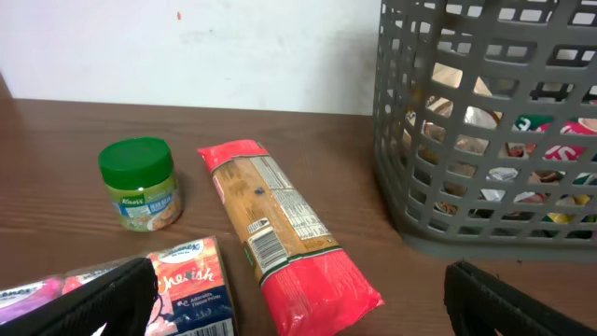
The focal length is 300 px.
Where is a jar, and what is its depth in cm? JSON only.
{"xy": [135, 159], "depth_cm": 29.0}
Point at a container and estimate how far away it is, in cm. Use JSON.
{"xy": [544, 75], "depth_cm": 19.1}
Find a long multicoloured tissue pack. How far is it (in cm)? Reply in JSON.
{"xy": [193, 308], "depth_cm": 20.1}
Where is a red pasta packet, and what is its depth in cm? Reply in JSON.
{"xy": [320, 293], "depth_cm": 23.9}
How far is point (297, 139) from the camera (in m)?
0.516
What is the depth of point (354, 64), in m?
0.568
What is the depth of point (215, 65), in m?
0.571
